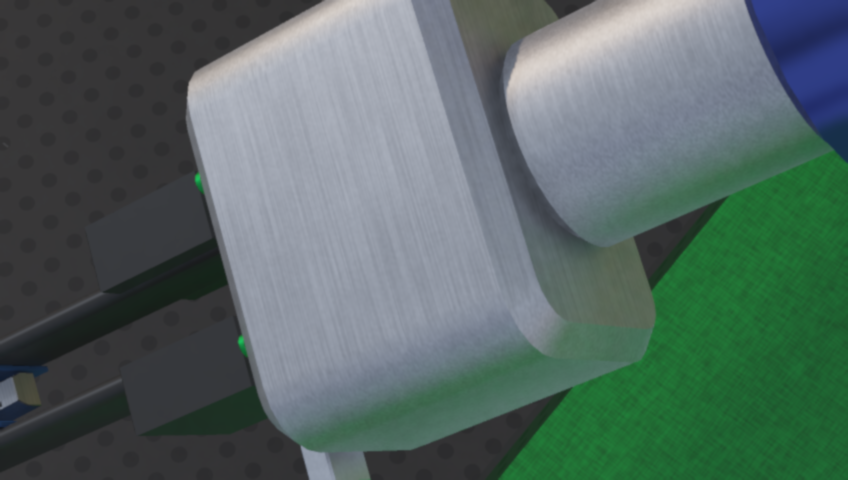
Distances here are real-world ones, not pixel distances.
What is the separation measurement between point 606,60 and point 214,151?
80 millimetres

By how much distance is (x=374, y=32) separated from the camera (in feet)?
1.093

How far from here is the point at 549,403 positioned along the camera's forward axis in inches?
24.06

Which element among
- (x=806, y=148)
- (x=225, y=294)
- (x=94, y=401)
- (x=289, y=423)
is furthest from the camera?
(x=225, y=294)

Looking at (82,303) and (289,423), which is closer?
(289,423)

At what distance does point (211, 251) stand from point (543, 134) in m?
0.085

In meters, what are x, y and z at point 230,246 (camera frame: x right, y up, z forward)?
(-0.037, -0.001, 0.347)

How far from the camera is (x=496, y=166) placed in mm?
323

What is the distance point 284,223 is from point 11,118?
1.075 ft

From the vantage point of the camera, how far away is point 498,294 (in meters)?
0.316

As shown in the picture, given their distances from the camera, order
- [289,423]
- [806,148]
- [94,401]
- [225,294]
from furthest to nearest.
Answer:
[225,294]
[94,401]
[289,423]
[806,148]

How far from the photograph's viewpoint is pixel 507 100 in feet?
1.074

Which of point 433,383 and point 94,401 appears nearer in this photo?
point 433,383

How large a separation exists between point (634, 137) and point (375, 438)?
8.0 cm

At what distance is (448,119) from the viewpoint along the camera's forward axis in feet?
1.062

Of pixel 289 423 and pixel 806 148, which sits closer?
pixel 806 148

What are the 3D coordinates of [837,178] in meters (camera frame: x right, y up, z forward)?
(0.361, 0.054, 1.595)

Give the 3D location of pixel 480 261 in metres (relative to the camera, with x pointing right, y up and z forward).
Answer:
(0.010, -0.004, 0.318)

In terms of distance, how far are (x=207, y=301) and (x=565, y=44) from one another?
0.314 meters

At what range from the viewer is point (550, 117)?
32.2cm

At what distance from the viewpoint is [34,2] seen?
660 millimetres

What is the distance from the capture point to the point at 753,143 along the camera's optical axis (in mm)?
312
